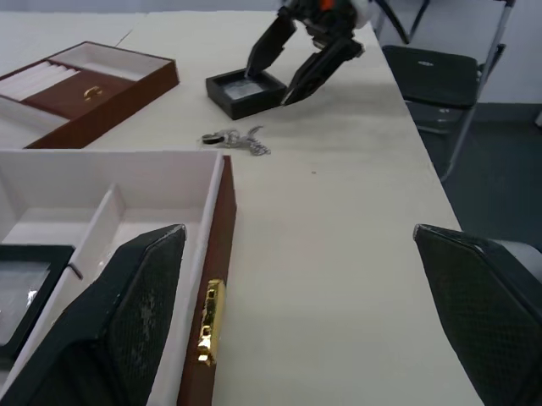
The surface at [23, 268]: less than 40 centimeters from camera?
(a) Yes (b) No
a
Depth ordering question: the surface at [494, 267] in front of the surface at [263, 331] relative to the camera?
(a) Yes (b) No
a
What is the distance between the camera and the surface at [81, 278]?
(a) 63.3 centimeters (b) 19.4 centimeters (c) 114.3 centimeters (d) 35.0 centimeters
b
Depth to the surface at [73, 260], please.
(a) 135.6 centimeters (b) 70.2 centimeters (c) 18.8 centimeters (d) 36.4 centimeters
c
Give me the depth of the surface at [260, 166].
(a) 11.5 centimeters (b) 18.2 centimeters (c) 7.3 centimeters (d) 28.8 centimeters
d
